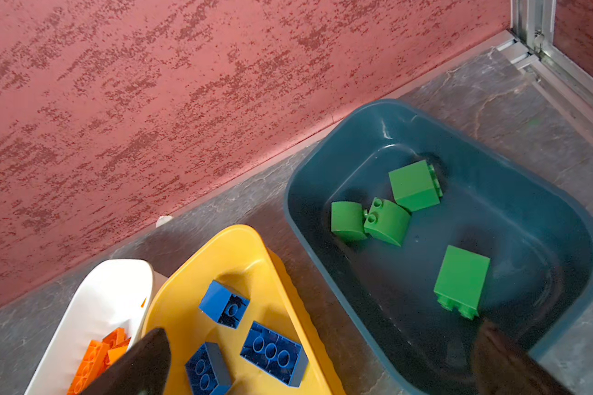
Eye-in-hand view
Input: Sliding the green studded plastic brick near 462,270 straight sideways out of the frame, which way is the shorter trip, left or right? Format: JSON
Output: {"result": "right"}
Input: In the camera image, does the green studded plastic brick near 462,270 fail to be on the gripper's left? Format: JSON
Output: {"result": "yes"}
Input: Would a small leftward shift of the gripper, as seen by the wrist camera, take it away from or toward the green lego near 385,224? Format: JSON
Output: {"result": "away from"}
